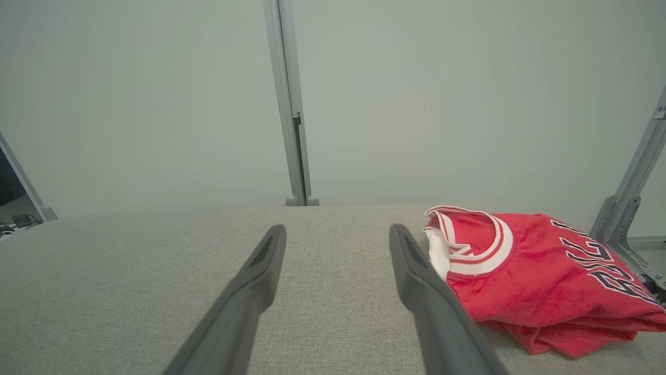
<question>Can you tell me whether pixel x=429, y=302 or pixel x=106, y=155 is closer to the camera?</question>
<answer>pixel x=429, y=302</answer>
<question>Can you tell me whether pixel x=526, y=324 or pixel x=504, y=335 is closer to the camera?</question>
<answer>pixel x=526, y=324</answer>
<question>Can you tell me whether pixel x=519, y=16 or pixel x=533, y=354 is closer to the camera?</question>
<answer>pixel x=533, y=354</answer>
<question>From where this photo was taken, how far away is pixel x=458, y=19 in centimeters? Just the number.</question>
<answer>59.8</answer>
